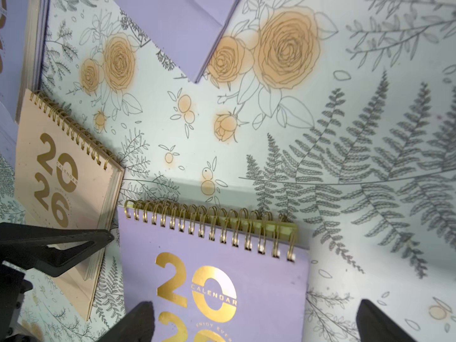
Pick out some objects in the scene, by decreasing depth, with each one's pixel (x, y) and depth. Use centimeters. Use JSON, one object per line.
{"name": "beige spiral desk calendar", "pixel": [65, 178], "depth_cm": 21.8}
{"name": "purple cardboard folder", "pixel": [188, 32], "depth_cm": 14.6}

